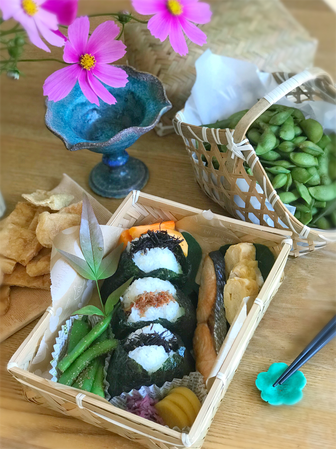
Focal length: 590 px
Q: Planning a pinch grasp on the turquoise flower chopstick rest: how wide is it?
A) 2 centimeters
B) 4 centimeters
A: B
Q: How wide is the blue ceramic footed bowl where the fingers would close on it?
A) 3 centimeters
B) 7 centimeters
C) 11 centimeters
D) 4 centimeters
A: C
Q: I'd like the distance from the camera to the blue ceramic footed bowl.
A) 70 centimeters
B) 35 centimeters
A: A
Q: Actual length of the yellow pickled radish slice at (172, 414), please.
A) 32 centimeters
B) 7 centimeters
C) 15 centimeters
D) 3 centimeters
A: D
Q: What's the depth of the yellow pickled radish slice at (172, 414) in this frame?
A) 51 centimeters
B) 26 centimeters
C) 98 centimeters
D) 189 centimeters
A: A
